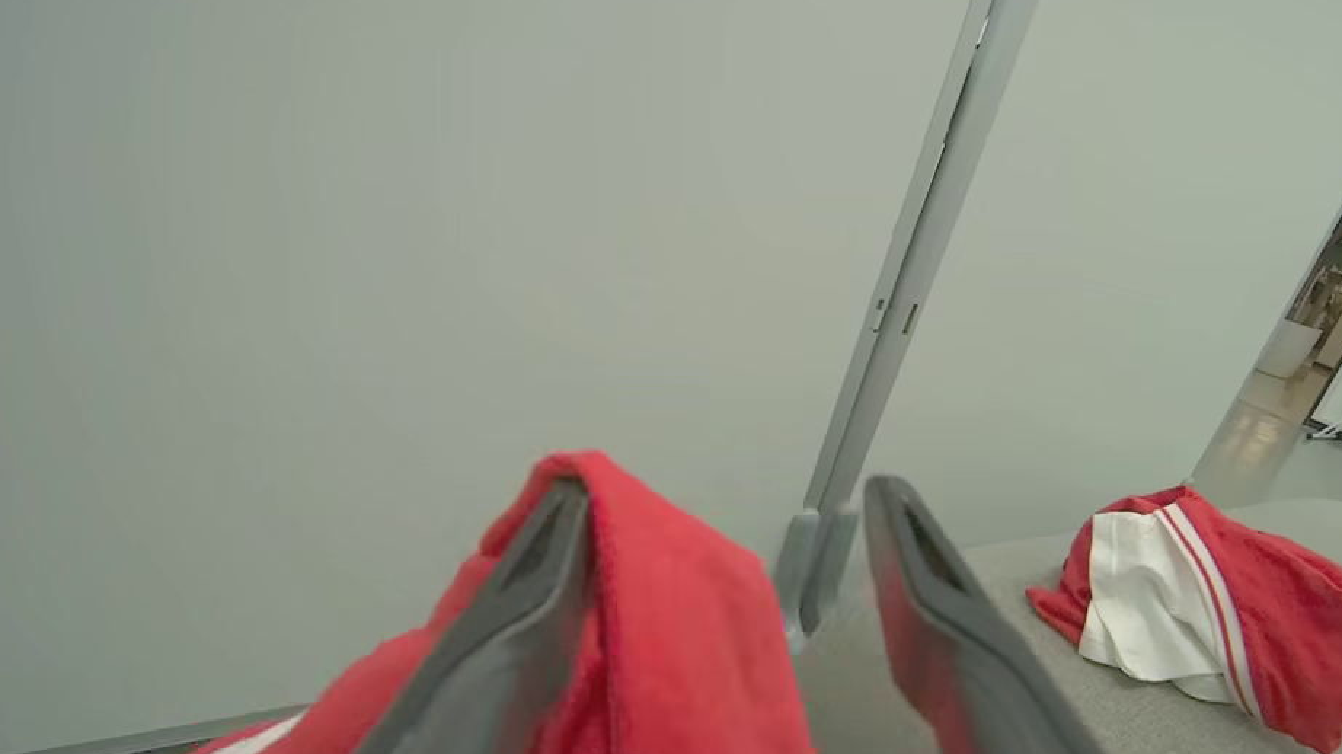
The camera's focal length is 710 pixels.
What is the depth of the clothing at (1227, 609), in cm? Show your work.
Actual span ≈ 11.6 cm
Edges: (1186, 691), (1266, 534)
Apparent span = √((1266 − 1186)² + (691 − 534)²) = 176 px
Distance = focal length × actual span ÷ apparent span = 710 × 11.6 ÷ 176 = 46.8 cm
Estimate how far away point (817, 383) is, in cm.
76.0
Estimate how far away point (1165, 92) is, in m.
0.819
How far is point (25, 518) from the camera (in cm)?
43.9
